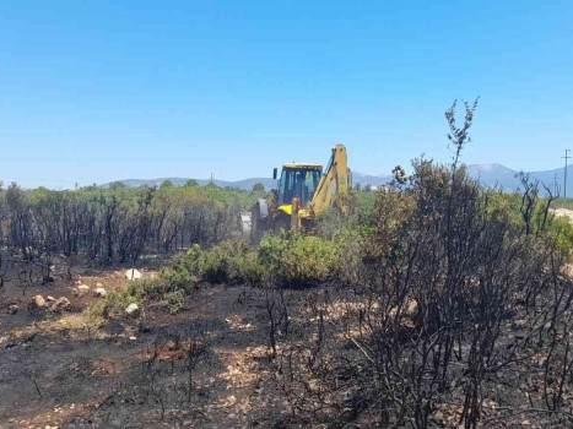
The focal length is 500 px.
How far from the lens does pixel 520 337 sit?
19.1 feet

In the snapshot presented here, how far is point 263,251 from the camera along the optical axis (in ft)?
35.5

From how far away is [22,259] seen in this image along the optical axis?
498 inches

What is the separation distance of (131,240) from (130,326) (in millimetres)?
5645

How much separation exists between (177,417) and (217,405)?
0.44 meters

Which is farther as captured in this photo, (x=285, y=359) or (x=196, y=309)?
(x=196, y=309)

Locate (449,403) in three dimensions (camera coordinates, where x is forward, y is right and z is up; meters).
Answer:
(4.23, 1.43, -1.66)

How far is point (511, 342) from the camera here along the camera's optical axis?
18.9 feet

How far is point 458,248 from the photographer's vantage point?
4940mm

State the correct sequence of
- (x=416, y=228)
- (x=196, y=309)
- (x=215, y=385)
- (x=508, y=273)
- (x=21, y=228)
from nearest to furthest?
(x=508, y=273) < (x=215, y=385) < (x=416, y=228) < (x=196, y=309) < (x=21, y=228)

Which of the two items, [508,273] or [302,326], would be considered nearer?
[508,273]

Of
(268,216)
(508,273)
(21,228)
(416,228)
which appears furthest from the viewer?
(268,216)

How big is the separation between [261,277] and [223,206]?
12.8m

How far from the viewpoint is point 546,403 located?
4159 millimetres

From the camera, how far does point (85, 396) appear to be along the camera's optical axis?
17.9ft

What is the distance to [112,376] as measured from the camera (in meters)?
5.91

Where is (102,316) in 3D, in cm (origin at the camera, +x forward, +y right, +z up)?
(845, -302, -169)

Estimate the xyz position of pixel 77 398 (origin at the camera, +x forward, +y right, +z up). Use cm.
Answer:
(540, -218, -194)

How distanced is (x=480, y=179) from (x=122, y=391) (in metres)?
7.03

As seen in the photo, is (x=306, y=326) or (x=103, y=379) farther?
(x=306, y=326)

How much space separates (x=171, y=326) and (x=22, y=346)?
78.4 inches

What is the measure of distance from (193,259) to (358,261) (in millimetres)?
3868

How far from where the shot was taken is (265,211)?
17485 millimetres
